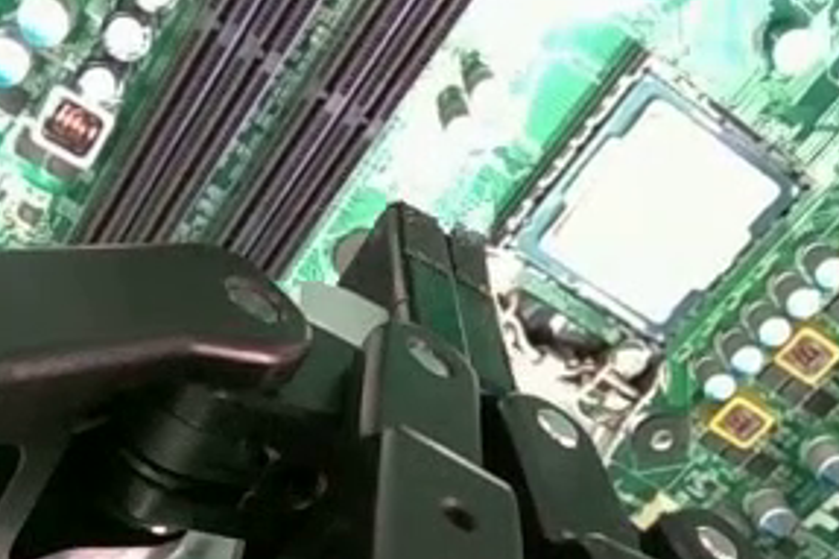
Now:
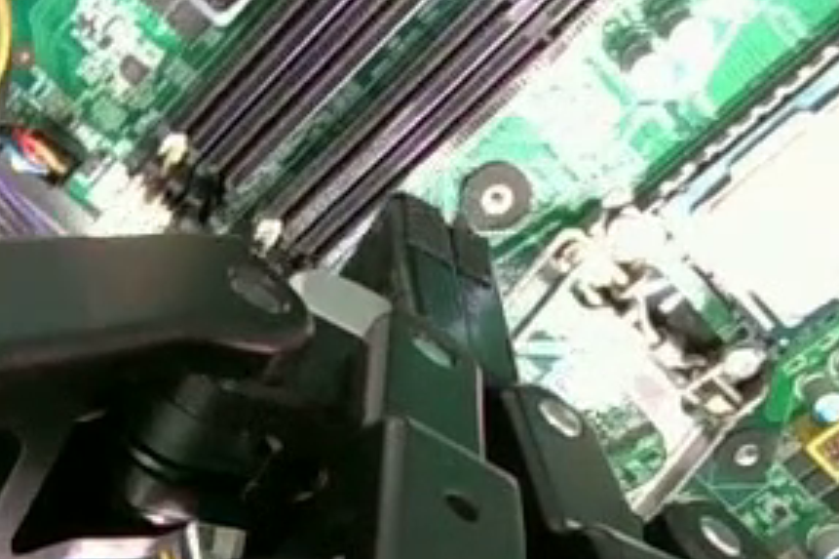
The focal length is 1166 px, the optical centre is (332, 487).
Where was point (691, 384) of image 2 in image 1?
[584, 388]
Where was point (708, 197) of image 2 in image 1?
[551, 224]
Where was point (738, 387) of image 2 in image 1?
[631, 383]
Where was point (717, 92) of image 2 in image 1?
[537, 131]
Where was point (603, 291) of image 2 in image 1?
hidden
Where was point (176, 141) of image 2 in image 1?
hidden
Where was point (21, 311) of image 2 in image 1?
on the gripper
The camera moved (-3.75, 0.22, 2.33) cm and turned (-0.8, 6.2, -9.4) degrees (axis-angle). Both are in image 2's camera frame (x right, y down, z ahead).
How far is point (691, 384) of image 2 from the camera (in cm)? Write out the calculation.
Same point in image 1: (584, 388)
Lens distortion: small
Corrected for the turn = (584, 388) rotated by (0.8, -6.2, 9.4) degrees = (469, 405)
Shift in x = 469 - 691 = -222 px
Pixels from centre = 469 - 332 = 137 px
Depth = (focal length × move right - pixels from centre × move ahead) / shift = (1166 × (-3.75) - 137 × 2.33) / (-222) = (-4372.5 - 319.21) / (-222) = -4691.71 / (-222) = 21.1 cm
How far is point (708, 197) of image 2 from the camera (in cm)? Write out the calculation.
Same point in image 1: (551, 224)
Lens distortion: small
Corrected for the turn = (551, 224) rotated by (0.8, -6.2, 9.4) degrees = (464, 240)
Shift in x = 464 - 708 = -244 px
Pixels from centre = 464 - 332 = 132 px
Depth = (focal length × move right - pixels from centre × move ahead) / shift = (1166 × (-3.75) - 132 × 2.33) / (-244) = (-4372.5 - 307.56) / (-244) = -4680.06 / (-244) = 19.2 cm
